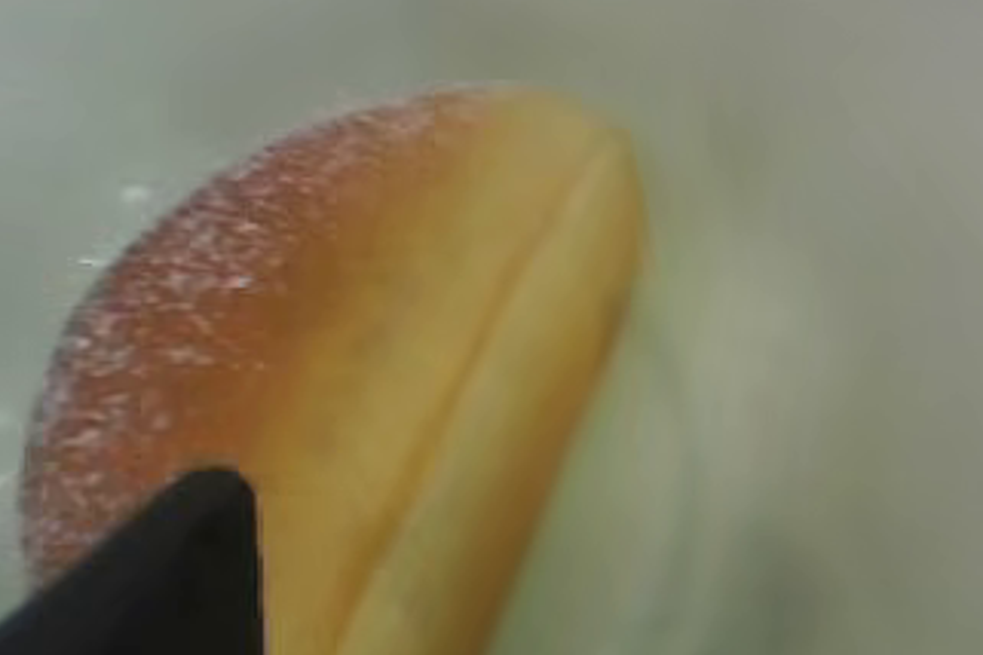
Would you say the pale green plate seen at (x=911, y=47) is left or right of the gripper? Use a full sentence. Relative to the gripper, the pale green plate seen at (x=911, y=47) is on the right.
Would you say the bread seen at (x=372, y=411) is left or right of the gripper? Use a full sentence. Relative to the gripper, the bread seen at (x=372, y=411) is on the left.
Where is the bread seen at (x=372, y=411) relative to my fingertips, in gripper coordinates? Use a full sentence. In the gripper's own frame, the offset from the fingertips to the bread seen at (x=372, y=411) is 36 millimetres to the left, 24 millimetres down and 66 millimetres forward.
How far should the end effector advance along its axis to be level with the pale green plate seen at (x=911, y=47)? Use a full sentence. To be level with the pale green plate seen at (x=911, y=47), the gripper must still advance 118 millimetres.
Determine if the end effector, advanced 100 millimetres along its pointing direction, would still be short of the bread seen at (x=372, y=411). no
